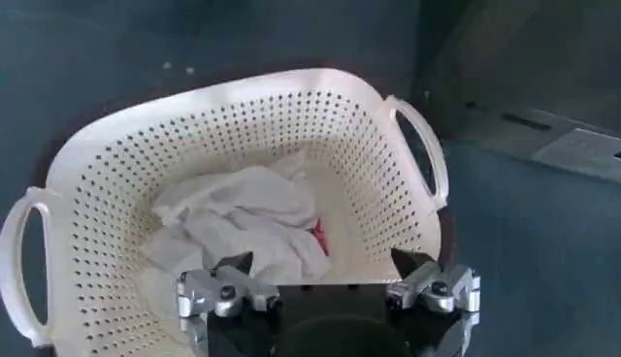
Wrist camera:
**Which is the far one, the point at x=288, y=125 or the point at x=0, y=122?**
The point at x=0, y=122 is further away.

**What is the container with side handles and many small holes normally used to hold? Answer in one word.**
Laundry

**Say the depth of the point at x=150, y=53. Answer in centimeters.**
64.6 cm or so.

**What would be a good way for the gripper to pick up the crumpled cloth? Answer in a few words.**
Pinch a raised fold and lift.

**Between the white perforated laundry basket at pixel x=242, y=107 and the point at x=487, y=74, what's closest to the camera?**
The white perforated laundry basket at pixel x=242, y=107 is the nearer one.

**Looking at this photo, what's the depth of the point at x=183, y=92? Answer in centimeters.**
Approximately 35.6 cm.

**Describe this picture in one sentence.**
A robot gripper is positioned over a white basket full of small holes, with crumpled white cloth and a bit of something red inside.

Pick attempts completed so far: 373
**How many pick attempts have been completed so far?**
So far, 373 pick attempts have been completed.

